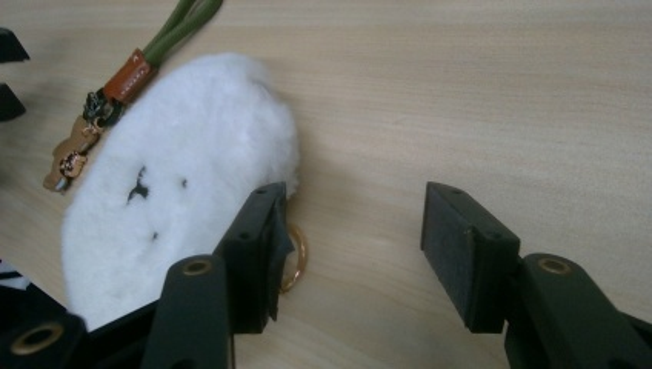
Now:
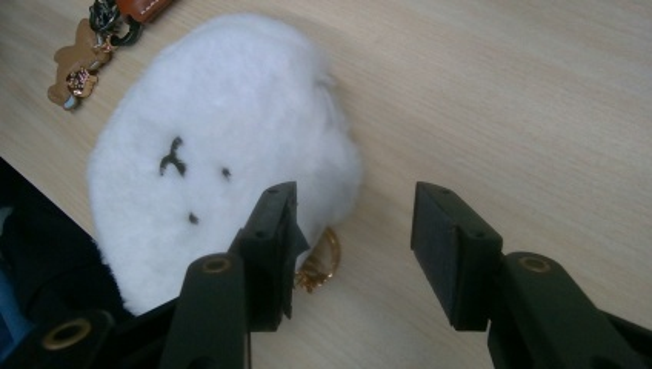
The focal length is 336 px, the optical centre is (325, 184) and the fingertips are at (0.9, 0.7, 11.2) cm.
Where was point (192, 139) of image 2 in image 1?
[153, 160]
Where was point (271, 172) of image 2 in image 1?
[220, 166]
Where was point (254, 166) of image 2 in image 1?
[205, 163]
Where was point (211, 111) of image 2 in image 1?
[168, 131]
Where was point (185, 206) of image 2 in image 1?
[148, 227]
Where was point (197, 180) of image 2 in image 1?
[157, 197]
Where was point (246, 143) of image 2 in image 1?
[198, 147]
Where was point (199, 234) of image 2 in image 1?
[158, 247]
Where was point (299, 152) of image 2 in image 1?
[242, 136]
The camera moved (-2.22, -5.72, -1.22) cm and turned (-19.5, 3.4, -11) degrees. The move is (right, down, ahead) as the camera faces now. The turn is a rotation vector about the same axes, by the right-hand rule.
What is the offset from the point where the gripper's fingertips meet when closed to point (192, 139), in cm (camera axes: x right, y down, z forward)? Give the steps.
Match in image 1: (153, 160)
Lens distortion: small
Without the rotation = (153, 160) rotated by (19.5, -3.4, 11) degrees = (127, -6)
Parallax in y = -6 - 139 = -145 px
Pixels from centre = -6 - 184 = -190 px
Depth = (focal length * move down - pixels from centre * move ahead) / parallax = (336 * (-5.72) - (-190) * (-1.22)) / (-145) = (-1921.92 - 231.8) / (-145) = -2153.72 / (-145) = 14.9 cm
Right of the camera = (x - centre x) * depth / focal length = (192 - 325) * 14.9 / 336 = -5.9 cm
Down from the camera = (y - centre y) * depth / focal length = (139 - 184) * 14.9 / 336 = -2.0 cm
From the fingertips = (right, down, depth) - fingertips = (-5.9, -2.0, 14.9) - (0.9, 0.7, 11.2) = (-6.8, -2.7, 3.7) cm
If I closed now, would that point be between the fingertips? no
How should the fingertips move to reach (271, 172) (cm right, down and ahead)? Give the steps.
Match in image 1: (220, 166)
Lens distortion: small
Without the rotation = (220, 166) rotated by (19.5, -3.4, 11) degrees = (204, 18)
Parallax in y = 18 - 172 = -154 px
Pixels from centre = 18 - 184 = -166 px
Depth = (focal length * move down - pixels from centre * move ahead) / parallax = (336 * (-5.72) - (-166) * (-1.22)) / (-154) = (-1921.92 - 202.52) / (-154) = -2124.44 / (-154) = 13.8 cm
Right of the camera = (x - centre x) * depth / focal length = (271 - 325) * 13.8 / 336 = -2.2 cm
Down from the camera = (y - centre y) * depth / focal length = (172 - 184) * 13.8 / 336 = -0.5 cm
From the fingertips = (right, down, depth) - fingertips = (-2.2, -0.5, 13.8) - (0.9, 0.7, 11.2) = (-3.1, -1.2, 2.6) cm
If I closed now, would that point be between the fingertips? no
